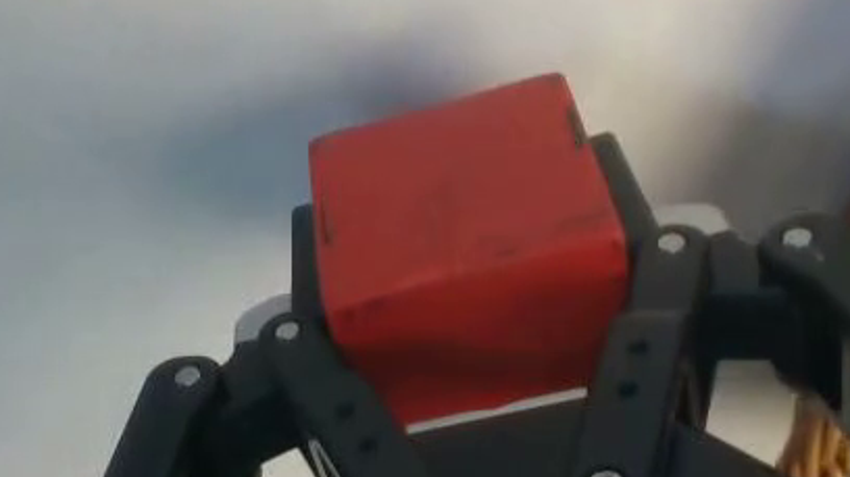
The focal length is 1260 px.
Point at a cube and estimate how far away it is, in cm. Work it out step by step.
Pixel: (465, 221)
Endpoints: (320, 295), (618, 216)
Size in pixels = sqrt((618 - 320)^2 + (295 - 216)^2) = 308 px
Physical size: about 4.3 cm
Depth = focal length * physical size / size in pixels = 1260 * 4.3 / 308 = 17.6 cm
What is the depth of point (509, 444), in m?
0.153
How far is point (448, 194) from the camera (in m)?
0.190
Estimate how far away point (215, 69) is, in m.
0.266
